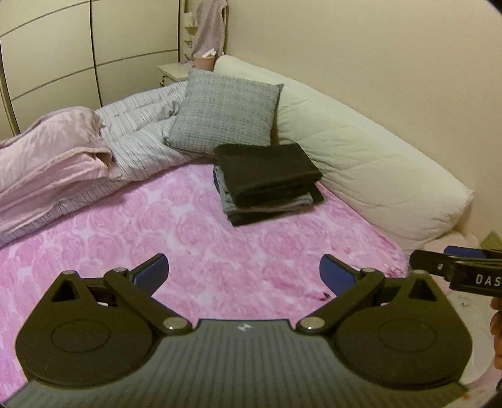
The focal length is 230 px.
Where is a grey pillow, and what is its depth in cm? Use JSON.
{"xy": [222, 109], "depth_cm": 84.8}
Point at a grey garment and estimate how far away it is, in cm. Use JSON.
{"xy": [304, 201], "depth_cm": 72.0}
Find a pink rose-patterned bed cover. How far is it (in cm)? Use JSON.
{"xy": [257, 271], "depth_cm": 59.5}
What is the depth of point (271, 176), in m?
0.684
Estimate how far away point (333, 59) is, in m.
0.781
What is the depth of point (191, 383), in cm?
3.8
